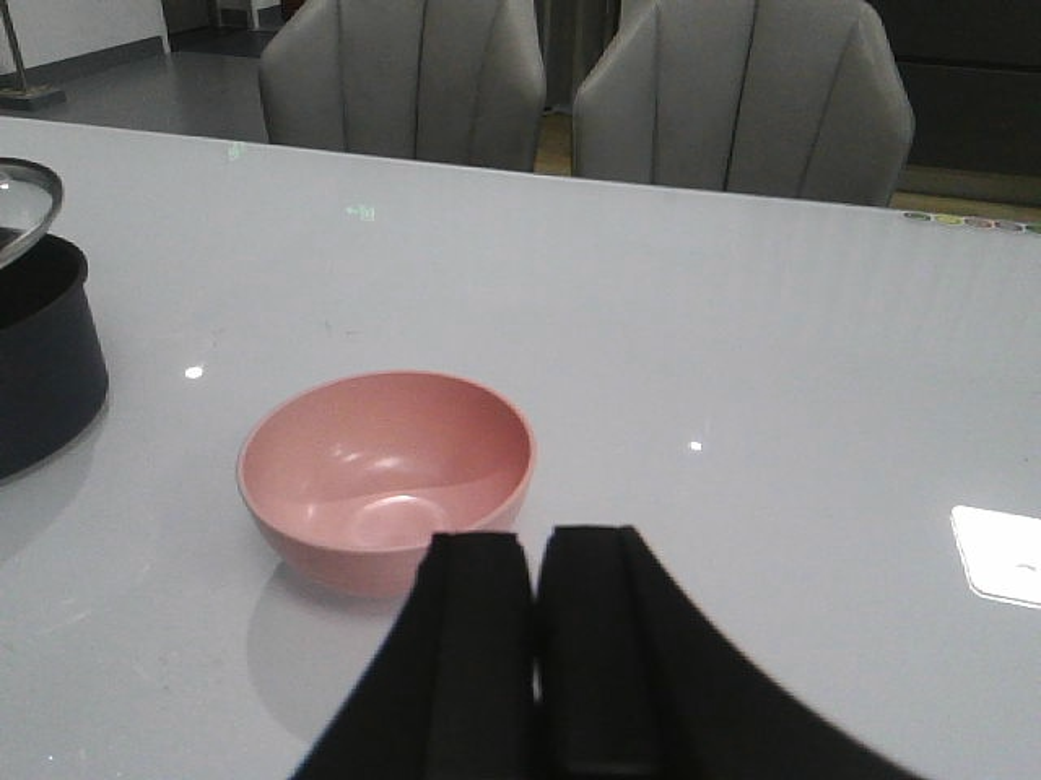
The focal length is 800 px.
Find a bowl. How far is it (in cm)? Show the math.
Position in the image: (370, 463)
Edge pixels: (270, 543), (504, 399)
Size in pixels = √((504 - 270)² + (543 - 399)²) = 275 px
Physical size ≈ 13.3 cm
Distance from the camera = focal length · physical size / size in pixels = 800 · 13.3 / 275 = 38.7 cm
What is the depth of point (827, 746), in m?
0.071
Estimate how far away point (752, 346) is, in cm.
57.5
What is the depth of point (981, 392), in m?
0.531
